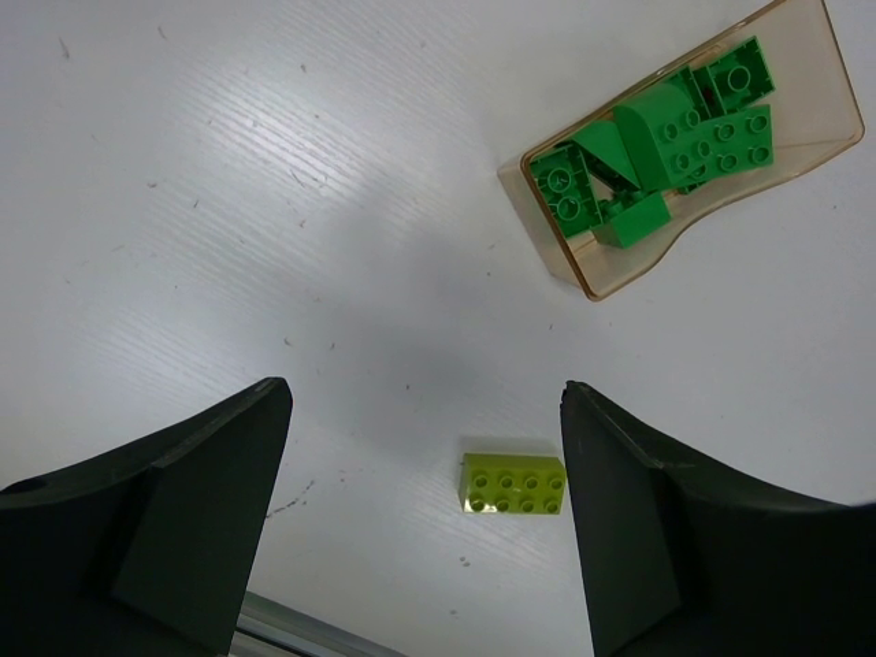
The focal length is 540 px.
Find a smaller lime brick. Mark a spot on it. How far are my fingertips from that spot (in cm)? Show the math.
Where the fingertips would meet: at (416, 393), depth ≈ 14.9 cm
Smaller lime brick: at (500, 482), depth ≈ 32.6 cm
Ahead = object depth − fingertip depth = 32.6 − 14.9 = 17.7 cm
Right of the fingertips ≈ 4.4 cm
Down from the fingertips ≈ 7.4 cm
Total distance = √(ahead² + right² + down²) = √(17.7² + 4.4² + 7.4²) = 19.7 cm
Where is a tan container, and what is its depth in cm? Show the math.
Pixel: (816, 115)
Edge pixels: (535, 242), (841, 55)
Apparent size = √((841 − 535)² + (242 − 55)²) = 359 px
Actual size ≈ 19.0 cm
Depth = focal length × actual size / apparent size = 540 × 19.0 / 359 = 28.6 cm
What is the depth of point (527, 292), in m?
0.324
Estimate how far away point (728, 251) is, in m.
0.335
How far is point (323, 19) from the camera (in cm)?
27.7
